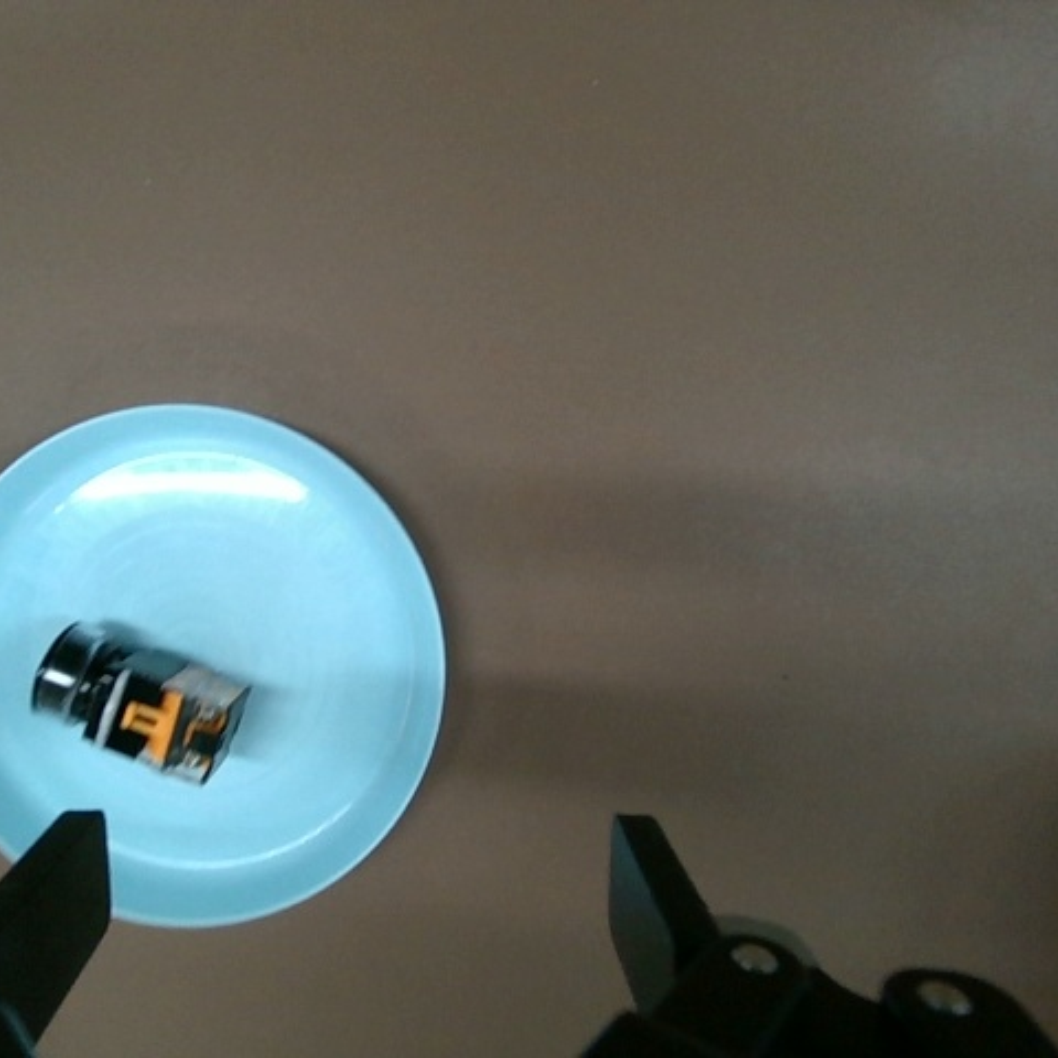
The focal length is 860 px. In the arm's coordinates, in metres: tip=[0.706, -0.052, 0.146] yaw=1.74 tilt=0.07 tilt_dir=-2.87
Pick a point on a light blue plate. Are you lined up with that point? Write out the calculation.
Light blue plate: at (208, 530)
Where the gripper would land: (388, 701)
Error right in the image ≈ -0.064 m
Error up in the image ≈ 0.064 m
Image right, in the arm's axes = (cos(yaw), sin(yaw)) = (cos(1.74), sin(1.74)) = (-0.168, 0.986)
Image up, in the arm's axes = (-sin(yaw), cos(yaw)) = (-0.986, -0.168)
Move = error right × image right + error up × image up = -0.064 × (-0.168, 0.986) + 0.064 × (-0.986, -0.168) = (-0.052, -0.074) m
Goal = tip + move = (0.706, -0.052) + (-0.052, -0.074) = (0.654, -0.126) m
Length of the move = √((-0.052)² + (-0.074)²) = 0.090 m
Lined up (within 0.02 m)? 0.090 ≥ 0.02, so no
